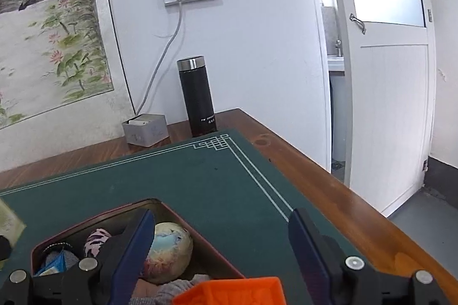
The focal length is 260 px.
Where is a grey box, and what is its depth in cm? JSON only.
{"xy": [145, 130], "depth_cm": 61.8}
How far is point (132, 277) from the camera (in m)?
0.085
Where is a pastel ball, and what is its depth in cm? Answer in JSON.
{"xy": [169, 251], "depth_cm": 21.9}
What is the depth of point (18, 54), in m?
0.585
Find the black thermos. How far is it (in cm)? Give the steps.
Pixel: (196, 96)
Edges: (184, 99), (210, 93)
Span in pixels = √((210 - 184)² + (99 - 93)²) = 27 px
Real span ≈ 6.8 cm
Distance = focal length · real span / span in pixels = 260 · 6.8 / 27 = 65.5 cm
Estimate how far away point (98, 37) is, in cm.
64.1
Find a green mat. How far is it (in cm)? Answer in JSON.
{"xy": [218, 177], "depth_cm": 43.6}
